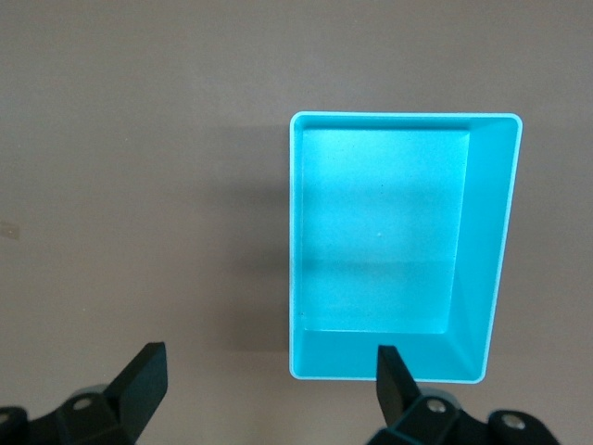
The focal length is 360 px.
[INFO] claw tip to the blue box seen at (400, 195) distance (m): 0.37
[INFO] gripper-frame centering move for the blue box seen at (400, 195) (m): right by 0.15; up by 0.06
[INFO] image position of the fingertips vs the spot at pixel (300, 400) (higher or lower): higher
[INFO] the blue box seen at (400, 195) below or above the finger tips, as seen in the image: above
